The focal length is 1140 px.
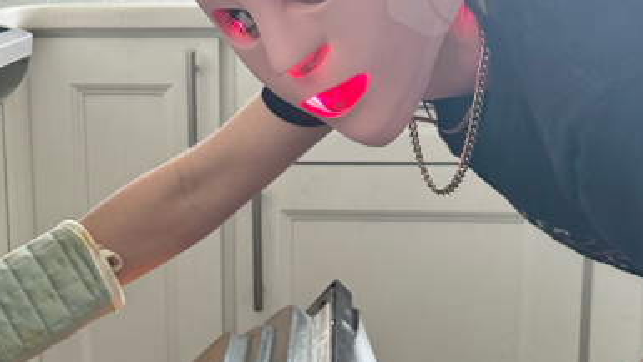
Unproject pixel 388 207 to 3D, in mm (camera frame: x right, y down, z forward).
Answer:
(84, 34, 1448)

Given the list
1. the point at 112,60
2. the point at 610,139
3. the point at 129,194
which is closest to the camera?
the point at 610,139

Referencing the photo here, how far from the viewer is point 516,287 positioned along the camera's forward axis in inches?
58.2

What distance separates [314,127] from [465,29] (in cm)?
20

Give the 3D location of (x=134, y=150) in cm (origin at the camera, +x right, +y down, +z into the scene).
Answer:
(-24, -4, 143)

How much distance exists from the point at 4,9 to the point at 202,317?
0.47 metres

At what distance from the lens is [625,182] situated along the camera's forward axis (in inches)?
24.2

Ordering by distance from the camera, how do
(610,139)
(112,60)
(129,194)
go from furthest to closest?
(112,60)
(129,194)
(610,139)

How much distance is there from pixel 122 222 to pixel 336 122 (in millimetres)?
227

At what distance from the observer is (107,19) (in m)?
1.36

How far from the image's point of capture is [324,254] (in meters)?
1.47

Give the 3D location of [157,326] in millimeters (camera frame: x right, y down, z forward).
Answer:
(-215, 191, 1487)

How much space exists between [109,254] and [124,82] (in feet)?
2.23

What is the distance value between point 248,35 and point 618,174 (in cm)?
22

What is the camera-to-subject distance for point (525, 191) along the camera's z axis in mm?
758

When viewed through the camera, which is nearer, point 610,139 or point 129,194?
point 610,139

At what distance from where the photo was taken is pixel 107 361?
4.91 ft

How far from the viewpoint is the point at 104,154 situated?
4.69ft

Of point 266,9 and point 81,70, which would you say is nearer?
point 266,9

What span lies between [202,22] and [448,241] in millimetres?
416

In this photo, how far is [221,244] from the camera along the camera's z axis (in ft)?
4.81

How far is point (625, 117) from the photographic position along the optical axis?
603 millimetres

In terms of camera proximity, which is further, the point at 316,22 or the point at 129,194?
the point at 129,194
